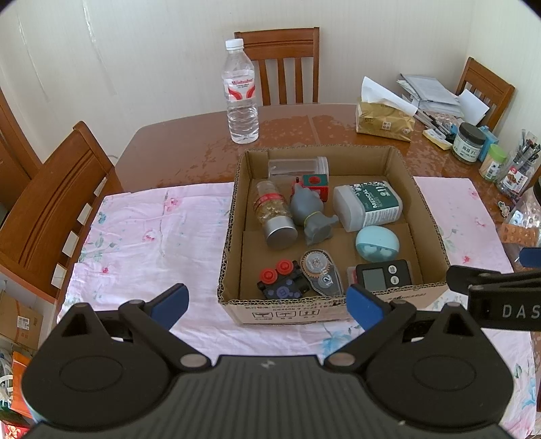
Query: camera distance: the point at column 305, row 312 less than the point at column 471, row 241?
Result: Yes.
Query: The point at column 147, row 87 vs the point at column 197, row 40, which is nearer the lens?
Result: The point at column 197, row 40.
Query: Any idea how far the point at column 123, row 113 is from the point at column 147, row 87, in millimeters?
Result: About 231 mm.
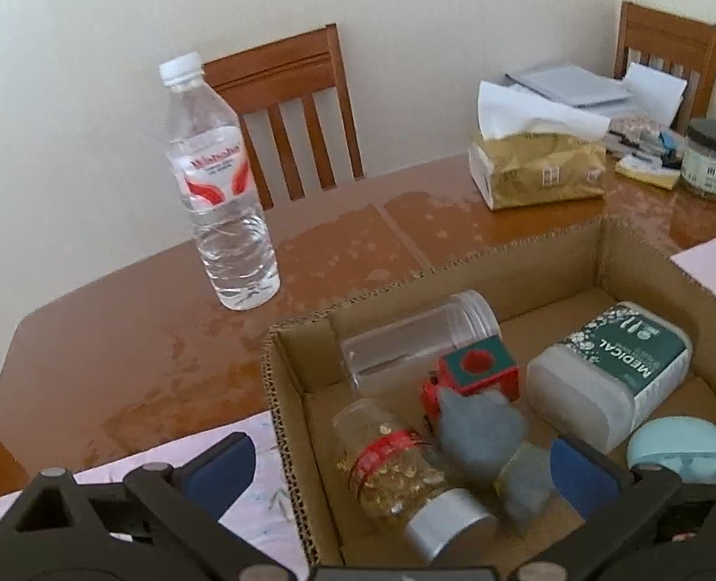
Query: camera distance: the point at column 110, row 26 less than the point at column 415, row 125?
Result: Yes.
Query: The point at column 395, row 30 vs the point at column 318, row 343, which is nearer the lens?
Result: The point at column 318, row 343.
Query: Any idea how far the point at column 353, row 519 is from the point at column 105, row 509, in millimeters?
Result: About 168 mm.
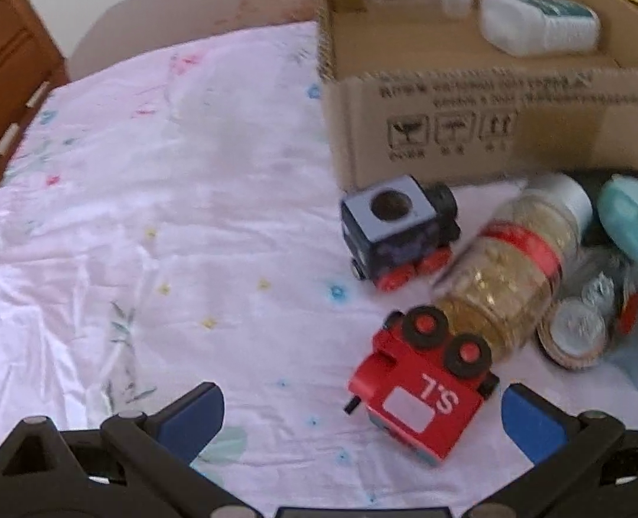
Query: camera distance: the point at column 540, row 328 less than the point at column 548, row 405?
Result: No.
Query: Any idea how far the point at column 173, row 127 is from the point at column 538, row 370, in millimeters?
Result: About 287 mm.
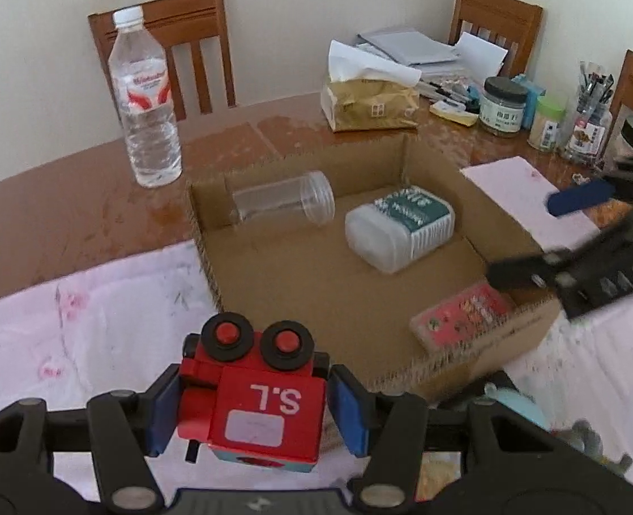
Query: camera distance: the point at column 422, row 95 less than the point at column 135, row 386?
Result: No.
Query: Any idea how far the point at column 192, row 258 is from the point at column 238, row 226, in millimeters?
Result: About 58 mm.
